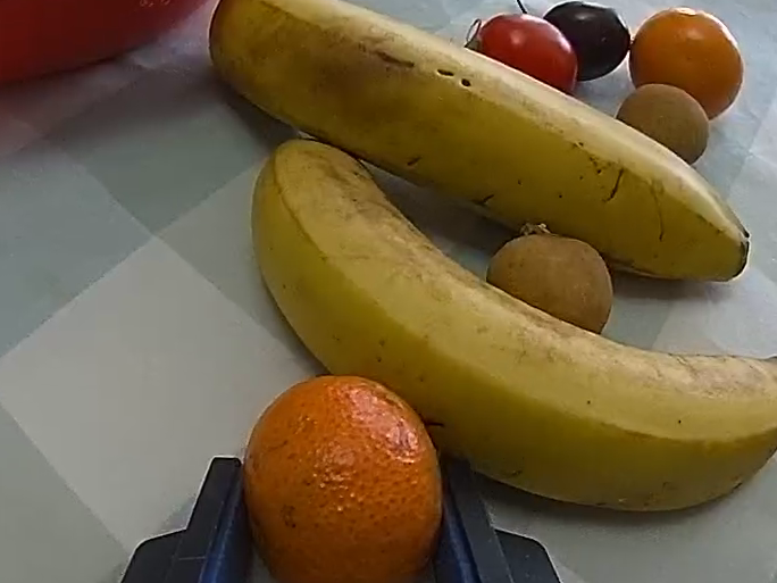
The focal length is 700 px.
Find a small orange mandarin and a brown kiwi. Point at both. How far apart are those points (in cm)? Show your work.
Small orange mandarin: at (343, 492), depth: about 10.1 cm
Brown kiwi: at (549, 283), depth: about 15.3 cm
Offset in the image plane: about 5.7 cm
Depth offset = 15.3 - 10.1 = 5.2 cm
Total distance = sqrt(offset in the image plane^2 + depth offset^2) = sqrt(5.7^2 + 5.2^2) = 7.7 cm
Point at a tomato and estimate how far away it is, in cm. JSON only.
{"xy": [525, 49], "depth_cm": 20.0}
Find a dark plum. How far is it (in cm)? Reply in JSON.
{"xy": [590, 36], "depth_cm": 21.7}
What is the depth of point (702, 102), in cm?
20.9
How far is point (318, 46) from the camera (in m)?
0.173
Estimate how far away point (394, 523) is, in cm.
10.1
